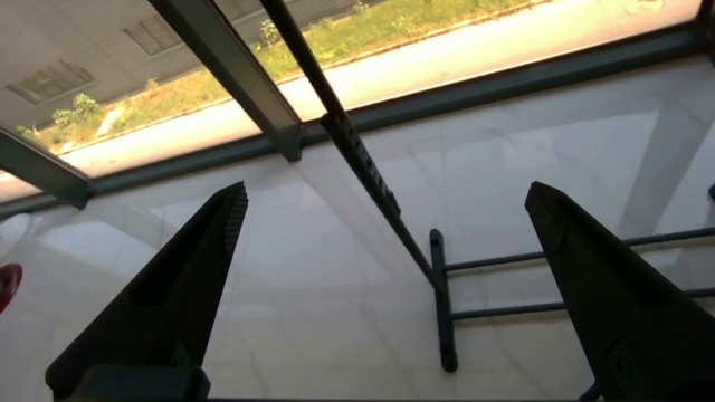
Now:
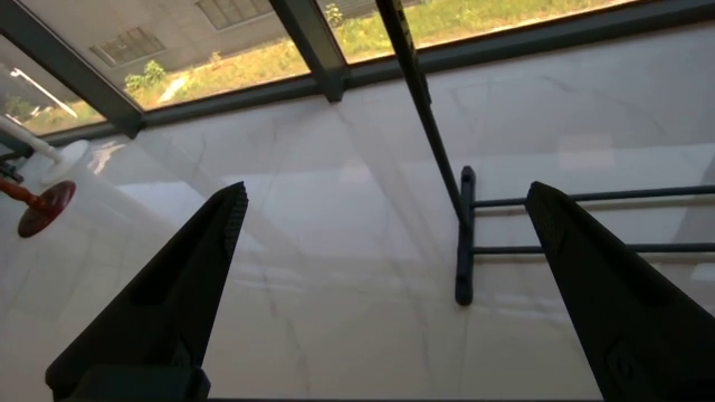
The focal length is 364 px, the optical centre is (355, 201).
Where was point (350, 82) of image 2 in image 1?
[306, 140]
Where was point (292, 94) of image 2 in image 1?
[248, 156]
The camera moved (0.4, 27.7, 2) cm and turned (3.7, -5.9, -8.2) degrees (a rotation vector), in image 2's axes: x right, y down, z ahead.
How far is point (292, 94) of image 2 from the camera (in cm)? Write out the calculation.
In image 1: (248, 156)
Lens distortion: small
Corrected for the turn = (248, 156) rotated by (-3.7, 5.9, 8.2) degrees = (294, 169)
Parallax in y = 169 - 94 = 75 px
Pixels from centre = 169 - 201 = -32 px
Depth = (focal length * move down - pixels from centre * move ahead) / parallax = (364 * 27.7 - (-32) * 2) / 75 = (10082.8 - (-64)) / 75 = 10146.8 / 75 = 135.3 cm
